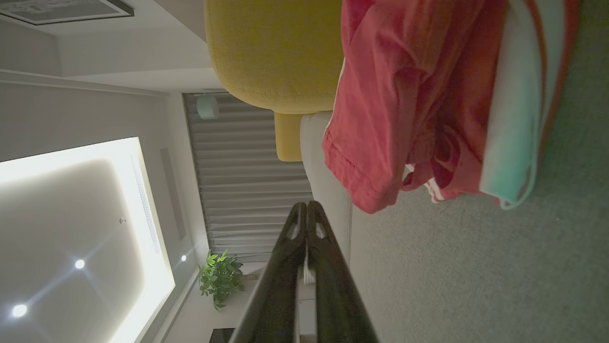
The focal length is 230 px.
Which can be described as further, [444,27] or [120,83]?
[120,83]

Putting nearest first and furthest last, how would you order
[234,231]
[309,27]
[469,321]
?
[469,321], [309,27], [234,231]

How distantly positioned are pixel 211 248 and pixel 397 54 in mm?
4786

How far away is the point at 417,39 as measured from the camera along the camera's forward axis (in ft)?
0.282

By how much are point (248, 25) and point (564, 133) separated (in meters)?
0.522

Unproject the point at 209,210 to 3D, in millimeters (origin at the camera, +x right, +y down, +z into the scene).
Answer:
(-1696, 355, 4161)

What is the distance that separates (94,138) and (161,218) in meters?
1.483

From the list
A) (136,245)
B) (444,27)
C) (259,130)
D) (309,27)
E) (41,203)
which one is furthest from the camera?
(259,130)

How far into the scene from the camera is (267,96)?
20.83 inches

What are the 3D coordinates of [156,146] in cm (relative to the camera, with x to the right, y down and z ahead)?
(-214.0, -63.8, 334.0)

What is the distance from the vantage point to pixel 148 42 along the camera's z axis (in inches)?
63.94

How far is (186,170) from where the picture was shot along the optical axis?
12.791 feet

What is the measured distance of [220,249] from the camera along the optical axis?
4393 millimetres

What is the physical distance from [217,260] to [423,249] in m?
3.974

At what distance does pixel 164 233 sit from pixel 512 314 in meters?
4.052

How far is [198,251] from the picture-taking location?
14.316ft

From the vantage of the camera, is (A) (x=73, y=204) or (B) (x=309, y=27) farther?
(A) (x=73, y=204)

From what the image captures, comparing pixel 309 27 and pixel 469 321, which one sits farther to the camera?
pixel 309 27

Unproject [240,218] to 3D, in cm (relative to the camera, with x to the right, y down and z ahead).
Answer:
(-117.3, 51.5, 423.4)

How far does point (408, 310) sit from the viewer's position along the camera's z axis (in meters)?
0.230

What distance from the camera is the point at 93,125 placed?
7.413 feet

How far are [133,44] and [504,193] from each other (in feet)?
7.438

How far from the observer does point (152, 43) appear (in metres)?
1.627
